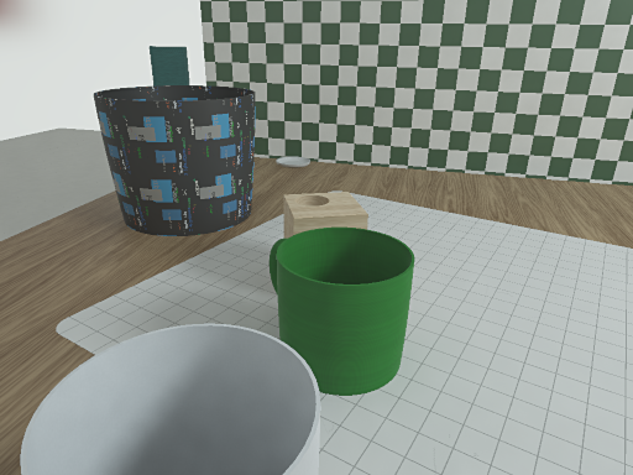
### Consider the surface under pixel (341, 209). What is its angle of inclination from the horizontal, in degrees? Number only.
1

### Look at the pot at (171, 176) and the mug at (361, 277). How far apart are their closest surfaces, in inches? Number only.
7.0

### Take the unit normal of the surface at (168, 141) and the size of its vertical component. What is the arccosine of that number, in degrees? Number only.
87

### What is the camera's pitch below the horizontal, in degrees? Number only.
23

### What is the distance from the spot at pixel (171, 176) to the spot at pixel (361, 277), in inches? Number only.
9.7

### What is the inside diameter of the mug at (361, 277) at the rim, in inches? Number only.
3.3

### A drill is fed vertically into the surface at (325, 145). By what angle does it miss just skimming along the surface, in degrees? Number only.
0

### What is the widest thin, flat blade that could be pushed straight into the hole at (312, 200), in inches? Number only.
1.2

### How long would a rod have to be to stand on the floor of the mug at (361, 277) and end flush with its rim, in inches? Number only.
2.9

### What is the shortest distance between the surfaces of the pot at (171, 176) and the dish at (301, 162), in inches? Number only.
6.5

